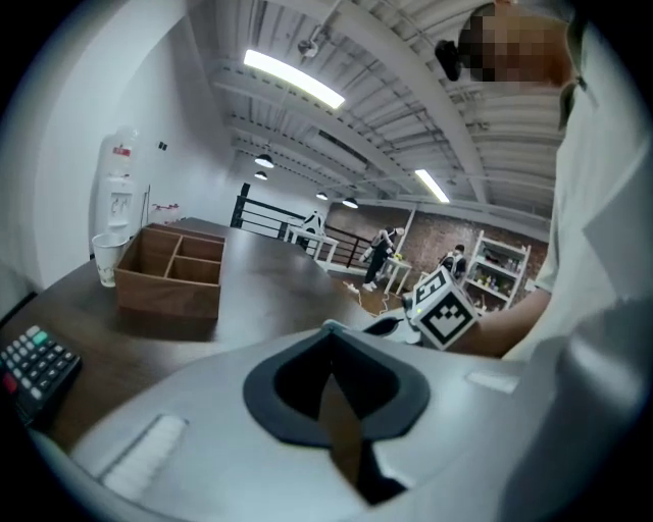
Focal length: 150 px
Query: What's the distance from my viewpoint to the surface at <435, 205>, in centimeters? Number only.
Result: 373.1
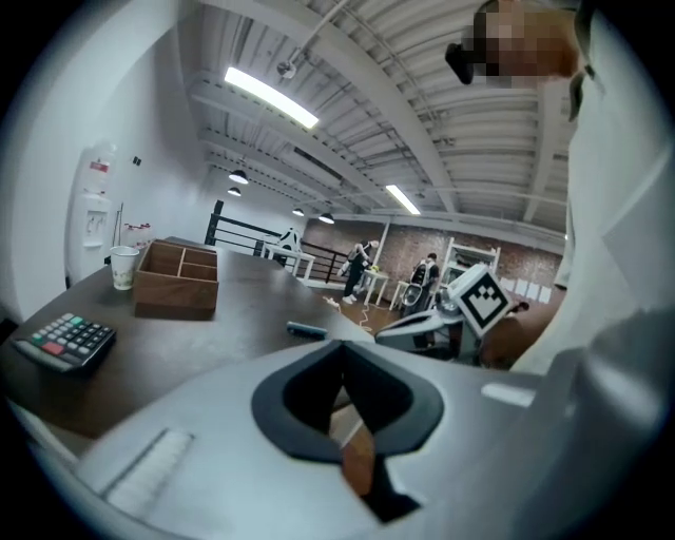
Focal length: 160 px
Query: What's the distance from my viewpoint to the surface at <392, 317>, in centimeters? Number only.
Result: 317.4
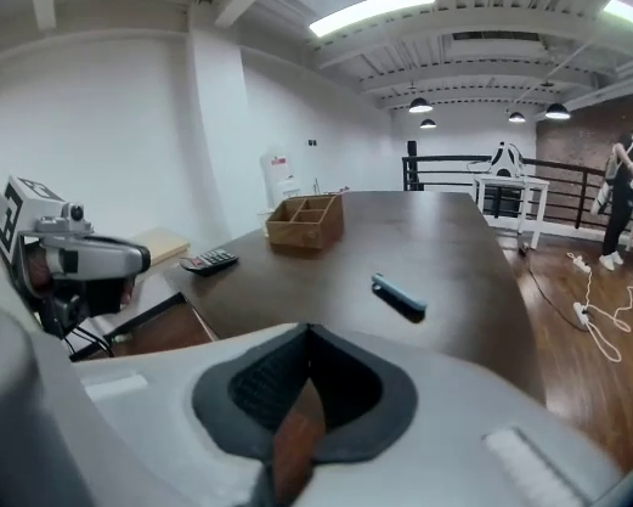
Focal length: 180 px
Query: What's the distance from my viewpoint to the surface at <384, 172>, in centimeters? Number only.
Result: 502.3
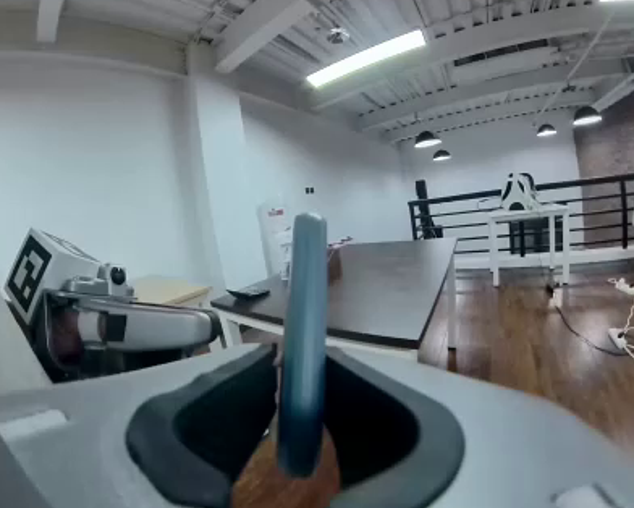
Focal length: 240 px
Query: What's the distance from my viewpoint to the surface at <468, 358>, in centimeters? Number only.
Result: 140.5
